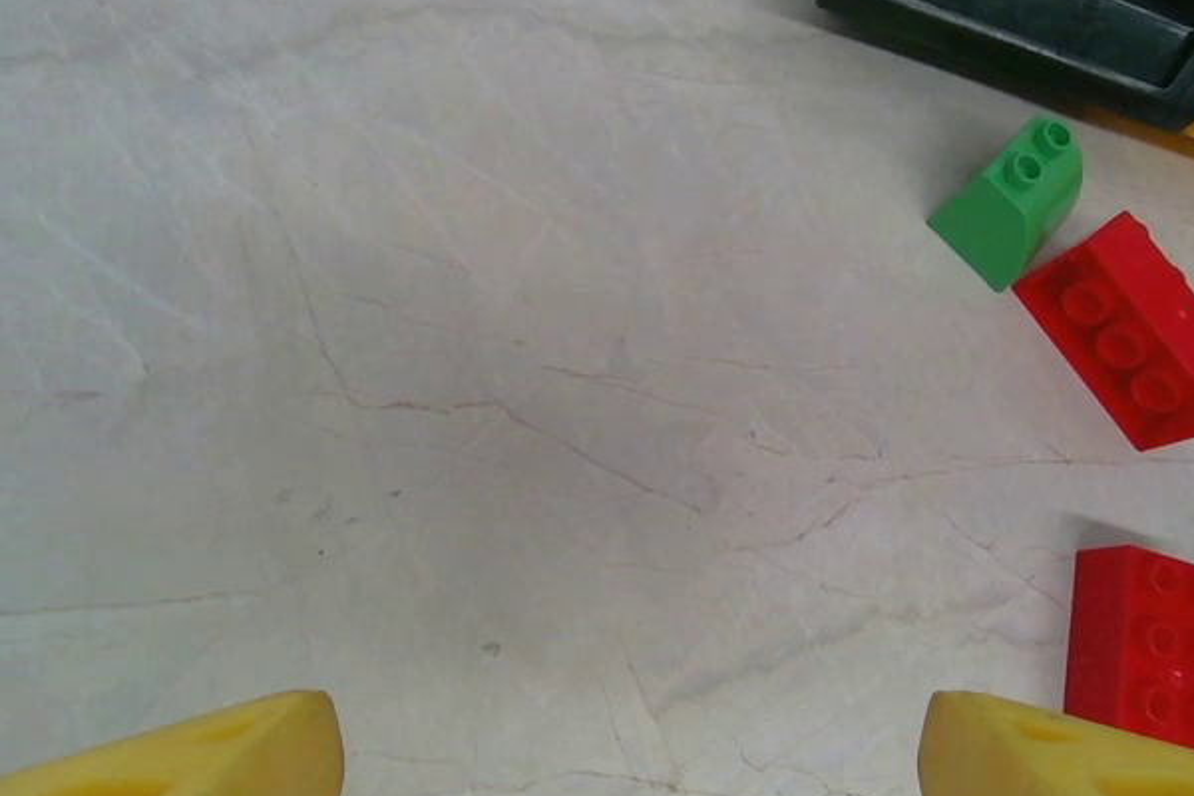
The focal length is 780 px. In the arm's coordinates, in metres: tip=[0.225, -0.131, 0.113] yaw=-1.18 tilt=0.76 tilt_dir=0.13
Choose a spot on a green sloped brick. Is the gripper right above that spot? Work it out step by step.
Green sloped brick: at (1011, 203)
Going straight down, the gripper lands at: (530, 699)
Error right in the picture ≈ 0.124 m
Error up in the picture ≈ 0.128 m
Picture right, in the arm's axes = (cos(yaw), sin(yaw)) = (cos(-1.18), sin(-1.18)) = (0.381, -0.925)
Picture up, in the arm's axes = (-sin(yaw), cos(yaw)) = (0.925, 0.381)
Move = error right · picture right + error up · picture up = 0.124 · (0.381, -0.925) + 0.128 · (0.925, 0.381) = (0.166, -0.066) m
Goal = tip + move = (0.225, -0.131) + (0.166, -0.066) = (0.391, -0.197) m
Distance to move = √(0.166² + (-0.066)²) = 0.179 m
Lined up (within 0.02 m)? 0.179 ≥ 0.02, so no
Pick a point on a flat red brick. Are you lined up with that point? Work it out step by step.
Flat red brick: at (1151, 647)
Going straight down, the gripper lands at: (530, 699)
Error right in the picture ≈ 0.153 m
Error up in the picture ≈ 0.011 m
Picture right, in the arm's axes = (cos(yaw), sin(yaw)) = (cos(-1.18), sin(-1.18)) = (0.381, -0.925)
Picture up, in the arm's axes = (-sin(yaw), cos(yaw)) = (0.925, 0.381)
Move = error right · picture right + error up · picture up = 0.153 · (0.381, -0.925) + 0.011 · (0.925, 0.381) = (0.068, -0.137) m
Goal = tip + move = (0.225, -0.131) + (0.068, -0.137) = (0.293, -0.268) m
Distance to move = √(0.068² + (-0.137)²) = 0.153 m
Lined up (within 0.02 m)? 0.153 ≥ 0.02, so no
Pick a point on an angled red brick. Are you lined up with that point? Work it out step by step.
Angled red brick: at (1139, 329)
Going straight down, the gripper lands at: (530, 699)
Error right in the picture ≈ 0.163 m
Error up in the picture ≈ 0.096 m
Picture right, in the arm's axes = (cos(yaw), sin(yaw)) = (cos(-1.18), sin(-1.18)) = (0.381, -0.925)
Picture up, in the arm's axes = (-sin(yaw), cos(yaw)) = (0.925, 0.381)
Move = error right · picture right + error up · picture up = 0.163 · (0.381, -0.925) + 0.096 · (0.925, 0.381) = (0.151, -0.114) m
Goal = tip + move = (0.225, -0.131) + (0.151, -0.114) = (0.376, -0.245) m
Distance to move = √(0.151² + (-0.114)²) = 0.189 m
Lined up (within 0.02 m)? 0.189 ≥ 0.02, so no
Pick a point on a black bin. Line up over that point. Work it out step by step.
Black bin: at (1015, 20)
Going straight down, the gripper lands at: (530, 699)
Error right in the picture ≈ 0.127 m
Error up in the picture ≈ 0.182 m
Picture right, in the arm's axes = (cos(yaw), sin(yaw)) = (cos(-1.18), sin(-1.18)) = (0.381, -0.925)
Picture up, in the arm's axes = (-sin(yaw), cos(yaw)) = (0.925, 0.381)
Move = error right · picture right + error up · picture up = 0.127 · (0.381, -0.925) + 0.182 · (0.925, 0.381) = (0.217, -0.048) m
Goal = tip + move = (0.225, -0.131) + (0.217, -0.048) = (0.442, -0.179) m
Distance to move = √(0.217² + (-0.048)²) = 0.222 m
Lined up to begin with (within 0.02 m)? 0.222 ≥ 0.02, so no
